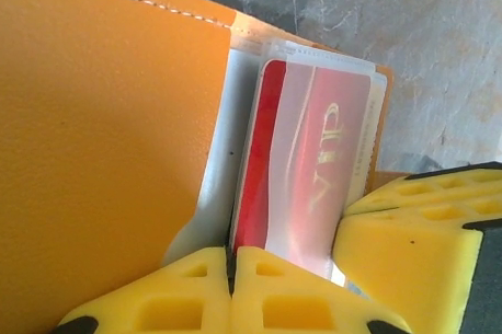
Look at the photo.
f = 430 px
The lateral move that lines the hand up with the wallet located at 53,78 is 23mm left.
